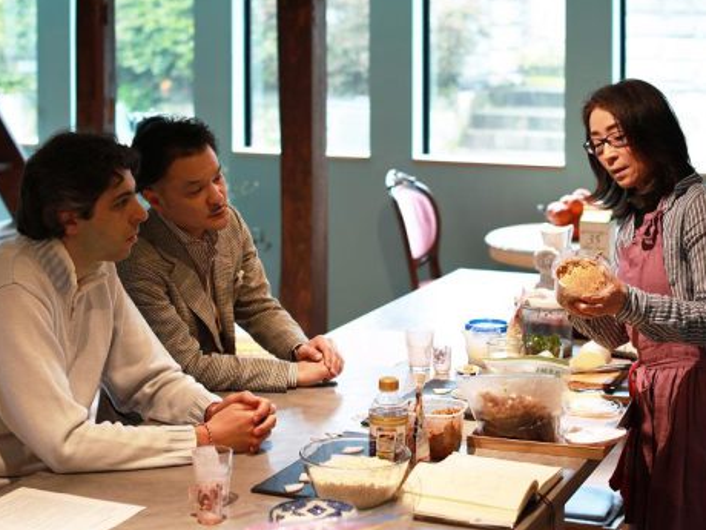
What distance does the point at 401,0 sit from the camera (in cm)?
731

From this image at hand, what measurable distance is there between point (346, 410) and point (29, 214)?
2.72 ft

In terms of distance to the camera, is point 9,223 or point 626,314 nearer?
point 626,314

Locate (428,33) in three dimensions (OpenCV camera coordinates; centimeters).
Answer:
(41, -126, 747)

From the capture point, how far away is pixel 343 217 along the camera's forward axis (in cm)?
759

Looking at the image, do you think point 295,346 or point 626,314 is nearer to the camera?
point 626,314

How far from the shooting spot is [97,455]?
98.7 inches

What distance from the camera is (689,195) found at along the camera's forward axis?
2.96m

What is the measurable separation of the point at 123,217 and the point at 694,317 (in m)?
1.18

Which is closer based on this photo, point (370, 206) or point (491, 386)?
point (491, 386)

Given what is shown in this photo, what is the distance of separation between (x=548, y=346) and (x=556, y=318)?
73mm

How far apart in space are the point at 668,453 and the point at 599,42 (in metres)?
4.10

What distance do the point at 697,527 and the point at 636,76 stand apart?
4258 mm

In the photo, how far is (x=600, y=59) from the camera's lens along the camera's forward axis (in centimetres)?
688

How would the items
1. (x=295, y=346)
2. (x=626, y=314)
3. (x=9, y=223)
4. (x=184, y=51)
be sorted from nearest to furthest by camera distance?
(x=626, y=314) → (x=295, y=346) → (x=9, y=223) → (x=184, y=51)

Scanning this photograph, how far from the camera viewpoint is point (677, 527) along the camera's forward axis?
122 inches

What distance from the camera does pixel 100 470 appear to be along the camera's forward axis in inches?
99.9

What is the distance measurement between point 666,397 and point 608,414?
0.19 meters

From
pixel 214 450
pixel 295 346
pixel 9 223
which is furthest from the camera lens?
pixel 9 223

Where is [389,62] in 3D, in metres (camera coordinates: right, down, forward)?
(0.19, -1.09, 7.37)

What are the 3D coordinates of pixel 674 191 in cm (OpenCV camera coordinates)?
(71, -16, 303)

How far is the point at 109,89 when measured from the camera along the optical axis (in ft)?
23.1

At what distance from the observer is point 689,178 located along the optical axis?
3019mm
